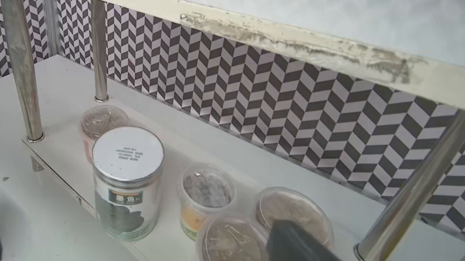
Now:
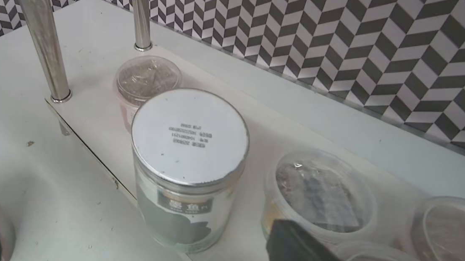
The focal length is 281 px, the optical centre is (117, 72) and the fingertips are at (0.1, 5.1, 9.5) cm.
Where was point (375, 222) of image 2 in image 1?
[235, 201]
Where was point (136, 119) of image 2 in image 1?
[95, 145]
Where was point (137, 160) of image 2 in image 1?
[95, 170]
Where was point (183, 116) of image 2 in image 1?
[125, 143]
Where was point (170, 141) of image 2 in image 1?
[116, 157]
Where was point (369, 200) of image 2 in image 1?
[233, 189]
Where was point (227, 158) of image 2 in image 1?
[150, 165]
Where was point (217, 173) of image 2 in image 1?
[144, 173]
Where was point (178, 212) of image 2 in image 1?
[121, 204]
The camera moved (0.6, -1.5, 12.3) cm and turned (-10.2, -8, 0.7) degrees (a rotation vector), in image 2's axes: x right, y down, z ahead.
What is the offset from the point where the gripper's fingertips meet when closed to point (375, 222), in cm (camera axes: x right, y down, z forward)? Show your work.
In image 1: (235, 201)
Lens distortion: small
With the camera's turn undone = (235, 201) rotated by (10.2, 8, -0.7) degrees = (276, 149)
Shift in x = 276 - 375 = -99 px
Pixels from centre = 276 - 117 = 159 px
Depth = (focal length * move right - pixels from centre * move ahead) / shift = (281 * 0.6 - 159 * 12.3) / (-99) = (168.6 - 1955.7) / (-99) = -1787.1 / (-99) = 18.1 cm
Right of the camera ≈ 16.6 cm
Down from the camera ≈ 9.0 cm
Offset = (right, down, depth) - fingertips = (16.6, 9.0, 18.1) - (0.1, 5.1, 9.5) = (16.5, 3.9, 8.6) cm
Between the fingers? no
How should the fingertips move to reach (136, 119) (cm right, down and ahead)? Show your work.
In image 1: (95, 145)
Lens distortion: small, but non-square pixels can throw off triangulation
Depth by eye ≈ 22.0 cm
Right of the camera ≈ 1.5 cm
Down from the camera ≈ 3.5 cm
Offset = (right, down, depth) - fingertips = (1.5, 3.5, 22.0) - (0.1, 5.1, 9.5) = (1.4, -1.6, 12.5) cm
Between the fingers? no
